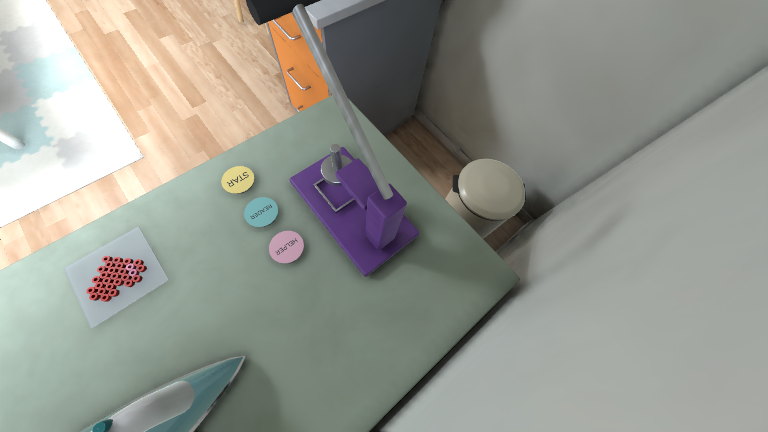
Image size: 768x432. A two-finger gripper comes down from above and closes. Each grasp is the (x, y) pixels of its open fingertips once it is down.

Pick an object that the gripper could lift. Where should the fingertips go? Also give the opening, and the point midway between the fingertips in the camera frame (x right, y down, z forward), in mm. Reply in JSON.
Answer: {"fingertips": [[267, 262], [306, 233]], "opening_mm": 83, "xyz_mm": [-173, 56, 516]}

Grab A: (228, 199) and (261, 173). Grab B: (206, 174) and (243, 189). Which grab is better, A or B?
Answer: A

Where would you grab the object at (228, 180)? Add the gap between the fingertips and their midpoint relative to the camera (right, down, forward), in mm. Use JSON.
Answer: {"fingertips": [[219, 192], [257, 169]], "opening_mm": 82, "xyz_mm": [-281, -68, 558]}

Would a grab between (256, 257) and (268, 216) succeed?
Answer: No

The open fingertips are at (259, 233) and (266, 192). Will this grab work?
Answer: Yes

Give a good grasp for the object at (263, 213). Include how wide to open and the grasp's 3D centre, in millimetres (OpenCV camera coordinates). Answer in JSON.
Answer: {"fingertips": [[242, 226], [281, 200]], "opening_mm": 83, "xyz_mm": [-227, -6, 537]}

